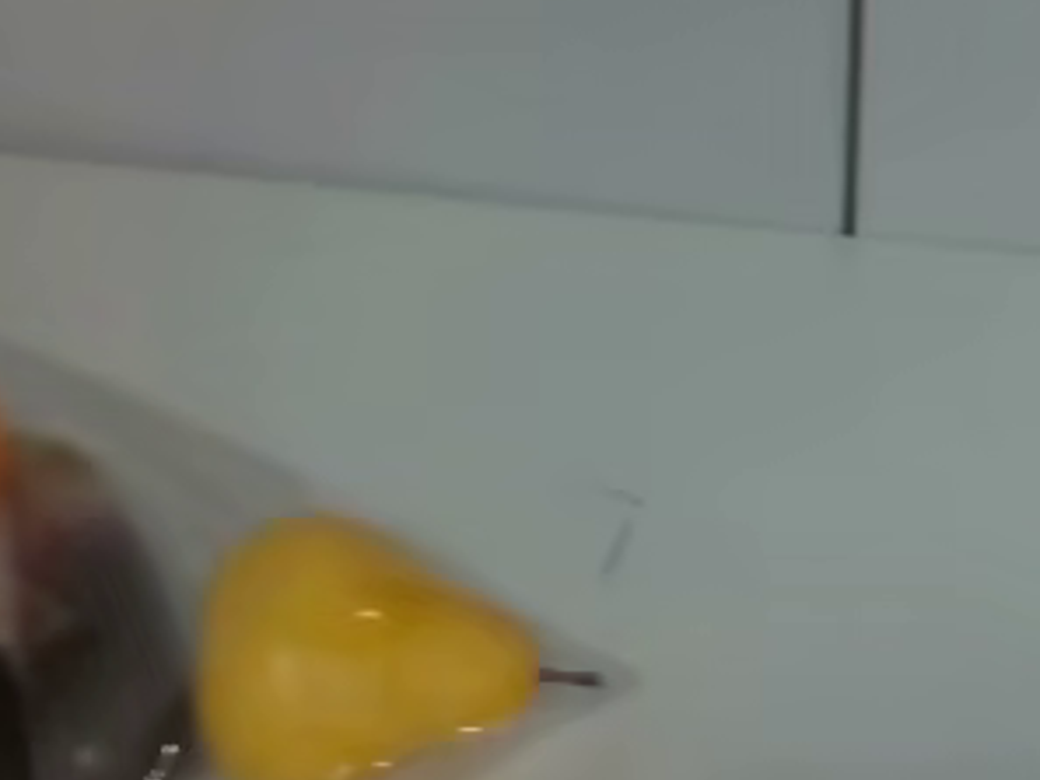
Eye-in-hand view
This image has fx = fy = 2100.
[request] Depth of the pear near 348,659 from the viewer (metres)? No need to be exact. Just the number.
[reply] 0.54
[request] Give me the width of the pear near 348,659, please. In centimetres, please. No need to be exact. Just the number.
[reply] 7
